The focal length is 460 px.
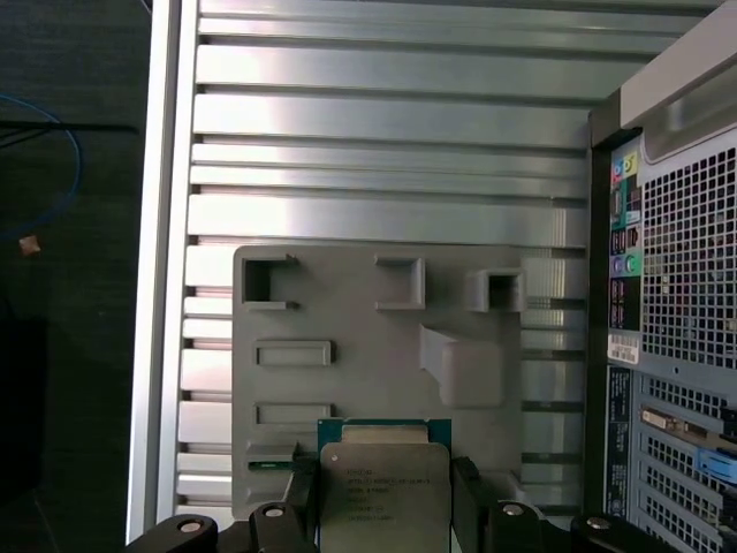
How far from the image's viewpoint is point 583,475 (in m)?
0.331

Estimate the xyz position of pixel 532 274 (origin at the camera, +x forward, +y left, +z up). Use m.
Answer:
(0.352, -0.127, 0.006)

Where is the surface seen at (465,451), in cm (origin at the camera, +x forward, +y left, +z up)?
(34.2, -7.3, -12.7)

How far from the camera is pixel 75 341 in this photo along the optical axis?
1.172m

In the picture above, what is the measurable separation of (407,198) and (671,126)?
0.587 ft

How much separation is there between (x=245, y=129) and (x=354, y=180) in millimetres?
93

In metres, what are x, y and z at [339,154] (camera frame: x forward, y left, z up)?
(0.353, 0.023, 0.099)

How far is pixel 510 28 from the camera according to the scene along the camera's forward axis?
35.7cm

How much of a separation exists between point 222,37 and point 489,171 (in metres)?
0.235

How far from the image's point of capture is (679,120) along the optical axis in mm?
282

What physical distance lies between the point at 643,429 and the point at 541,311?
0.348ft

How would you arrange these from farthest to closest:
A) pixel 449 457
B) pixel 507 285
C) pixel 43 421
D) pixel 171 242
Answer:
1. pixel 43 421
2. pixel 171 242
3. pixel 507 285
4. pixel 449 457

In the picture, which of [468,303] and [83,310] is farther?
[83,310]

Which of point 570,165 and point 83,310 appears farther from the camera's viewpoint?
point 83,310

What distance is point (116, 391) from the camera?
116.8cm

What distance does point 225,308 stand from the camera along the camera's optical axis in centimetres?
35.0

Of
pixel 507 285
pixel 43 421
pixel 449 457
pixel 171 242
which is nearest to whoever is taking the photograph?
pixel 449 457

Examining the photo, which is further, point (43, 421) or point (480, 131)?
point (43, 421)

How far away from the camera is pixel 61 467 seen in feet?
3.816

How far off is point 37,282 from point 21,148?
0.360m

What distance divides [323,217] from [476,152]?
12.9 cm

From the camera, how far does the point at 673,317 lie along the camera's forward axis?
0.871ft

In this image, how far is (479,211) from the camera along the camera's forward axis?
1.157 ft
